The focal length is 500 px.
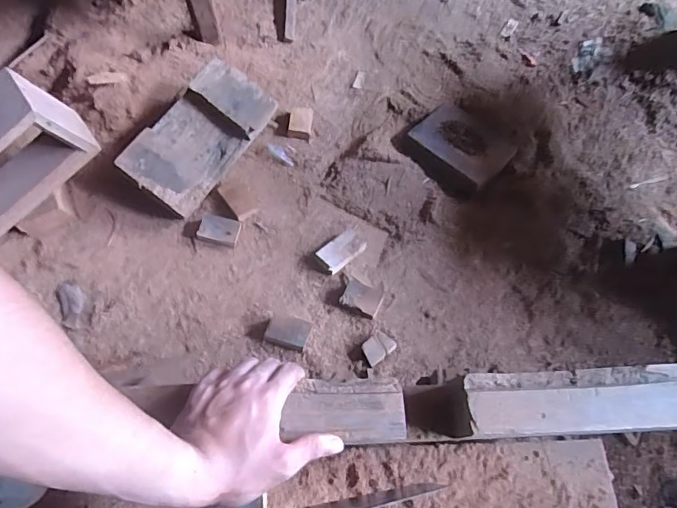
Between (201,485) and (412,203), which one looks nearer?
(201,485)

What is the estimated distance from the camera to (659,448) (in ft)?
2.701

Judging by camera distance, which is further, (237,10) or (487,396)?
(237,10)

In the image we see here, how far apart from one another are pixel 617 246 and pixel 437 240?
1.114ft

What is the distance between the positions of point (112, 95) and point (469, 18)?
2.836 ft

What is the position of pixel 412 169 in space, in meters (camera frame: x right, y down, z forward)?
(0.148, -0.169, 0.989)

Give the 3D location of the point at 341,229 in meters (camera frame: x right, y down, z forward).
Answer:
(0.006, -0.047, 0.959)

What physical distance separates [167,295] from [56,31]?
0.684m

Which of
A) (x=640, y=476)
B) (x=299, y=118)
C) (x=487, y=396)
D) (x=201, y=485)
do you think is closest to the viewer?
(x=201, y=485)

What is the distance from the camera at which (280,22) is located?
46.07 inches

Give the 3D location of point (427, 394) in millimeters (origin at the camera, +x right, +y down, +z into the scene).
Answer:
(86, 136, 480)

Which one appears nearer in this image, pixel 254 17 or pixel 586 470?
pixel 586 470

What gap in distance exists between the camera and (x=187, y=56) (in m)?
1.074

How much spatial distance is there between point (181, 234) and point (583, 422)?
75.0cm

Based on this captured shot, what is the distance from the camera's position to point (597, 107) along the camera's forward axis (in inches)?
43.53

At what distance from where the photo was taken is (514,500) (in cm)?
46.9

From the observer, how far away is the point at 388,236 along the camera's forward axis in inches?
37.38

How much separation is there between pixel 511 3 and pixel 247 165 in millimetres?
829

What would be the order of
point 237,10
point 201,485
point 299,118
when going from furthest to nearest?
point 237,10 → point 299,118 → point 201,485

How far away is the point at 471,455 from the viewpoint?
19.02 inches

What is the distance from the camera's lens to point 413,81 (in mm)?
1106

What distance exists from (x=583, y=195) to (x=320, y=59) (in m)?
0.643

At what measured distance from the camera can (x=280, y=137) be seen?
1.030m
